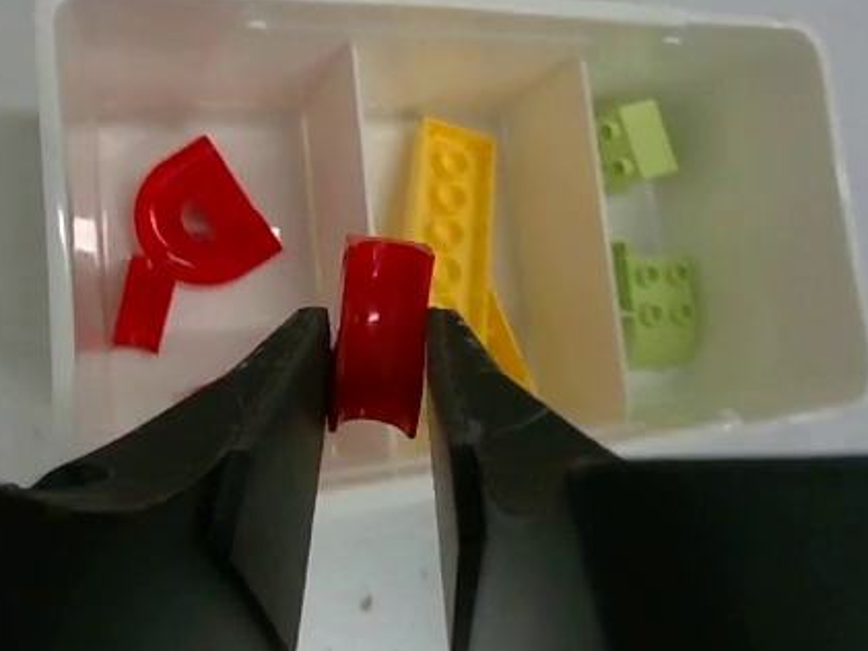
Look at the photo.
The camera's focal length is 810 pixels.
[request] Compute the distance along the gripper's forward axis from the finger tips to the yellow lego at (448, 200). Use centimeters.
[reply] I'd say 12.3 cm.
[request] Checking alignment with the yellow lego at (448, 200): does the arm go left or right?
[reply] Confirmed: right.
[request] Gripper aimed at the small red lego at (384, 272), within 2.8 cm? (Y/N)
[reply] Y.
[request] For this image, determine the depth of the small red lego at (384, 272). Use centimeters.
[reply] Depth: 14.1 cm.
